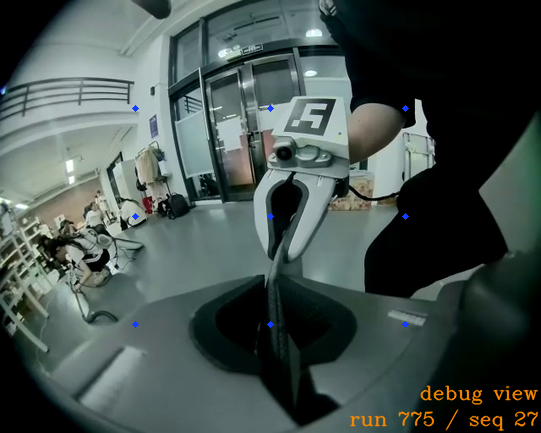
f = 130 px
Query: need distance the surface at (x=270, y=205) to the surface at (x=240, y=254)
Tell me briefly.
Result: 36.3 in or so.
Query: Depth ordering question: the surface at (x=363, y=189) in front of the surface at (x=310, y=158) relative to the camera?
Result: nope
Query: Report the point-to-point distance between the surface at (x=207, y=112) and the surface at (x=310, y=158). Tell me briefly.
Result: Approximately 89.4 in.
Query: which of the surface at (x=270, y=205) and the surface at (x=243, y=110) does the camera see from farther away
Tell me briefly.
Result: That's the surface at (x=243, y=110).
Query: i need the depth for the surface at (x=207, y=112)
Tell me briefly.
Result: About 59.6 in.
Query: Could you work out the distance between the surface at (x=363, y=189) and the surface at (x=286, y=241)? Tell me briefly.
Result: Roughly 60.3 in in a straight line.
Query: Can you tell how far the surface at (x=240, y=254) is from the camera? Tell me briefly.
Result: 38.7 in.
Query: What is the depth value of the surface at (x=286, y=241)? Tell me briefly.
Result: Somewhere near 4.9 in.
